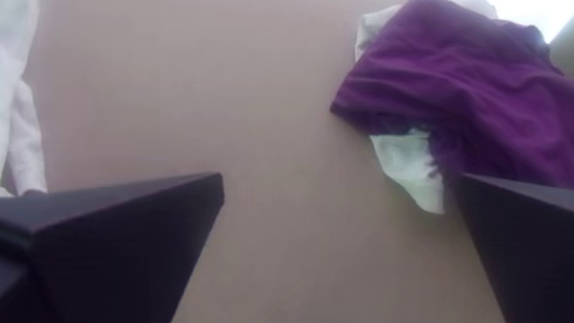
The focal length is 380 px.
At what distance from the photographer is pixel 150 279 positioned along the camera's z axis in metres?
0.08

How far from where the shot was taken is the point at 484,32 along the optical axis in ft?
1.16

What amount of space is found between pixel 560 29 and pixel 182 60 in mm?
830

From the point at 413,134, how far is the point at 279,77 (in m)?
0.16

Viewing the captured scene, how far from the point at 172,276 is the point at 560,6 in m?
0.91

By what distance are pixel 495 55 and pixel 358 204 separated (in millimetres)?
216

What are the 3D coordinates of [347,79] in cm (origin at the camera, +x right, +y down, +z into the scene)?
(6.4, -8.6, 39.3)

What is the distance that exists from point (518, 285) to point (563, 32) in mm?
923

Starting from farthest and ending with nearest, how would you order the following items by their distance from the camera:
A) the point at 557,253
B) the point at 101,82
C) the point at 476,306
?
the point at 101,82 > the point at 476,306 > the point at 557,253

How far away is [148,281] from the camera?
7.7 cm

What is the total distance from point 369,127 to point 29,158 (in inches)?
14.12

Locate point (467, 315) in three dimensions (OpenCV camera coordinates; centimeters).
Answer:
(16.6, 15.9, 32.3)

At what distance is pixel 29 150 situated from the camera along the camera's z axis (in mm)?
337

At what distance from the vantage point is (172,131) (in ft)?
1.25

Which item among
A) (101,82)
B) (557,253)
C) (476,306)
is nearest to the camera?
(557,253)

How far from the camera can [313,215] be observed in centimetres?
35.9

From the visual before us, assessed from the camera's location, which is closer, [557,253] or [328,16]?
[557,253]

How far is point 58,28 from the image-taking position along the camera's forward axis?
42.2cm

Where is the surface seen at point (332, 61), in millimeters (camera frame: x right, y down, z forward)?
(51, -114, 427)

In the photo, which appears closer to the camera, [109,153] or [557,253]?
[557,253]

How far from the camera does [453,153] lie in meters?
0.33

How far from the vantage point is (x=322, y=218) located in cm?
35.8

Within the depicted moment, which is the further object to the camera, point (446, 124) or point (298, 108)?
point (298, 108)
